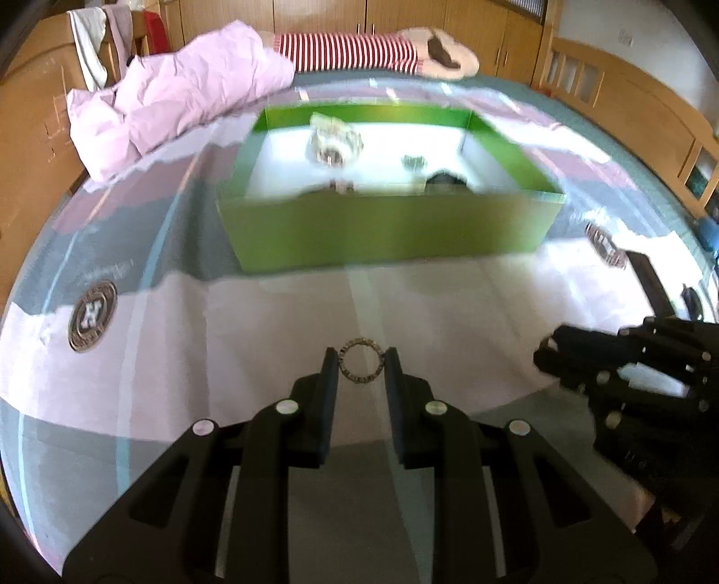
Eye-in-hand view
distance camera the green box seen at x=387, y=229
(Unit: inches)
roughly 7.6 in

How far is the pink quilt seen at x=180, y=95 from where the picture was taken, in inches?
roughly 14.1 in

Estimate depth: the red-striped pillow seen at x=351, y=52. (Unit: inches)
roughly 28.0 in

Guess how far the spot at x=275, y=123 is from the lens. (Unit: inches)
roughly 11.3 in

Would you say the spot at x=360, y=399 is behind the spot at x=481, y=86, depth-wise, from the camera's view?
no

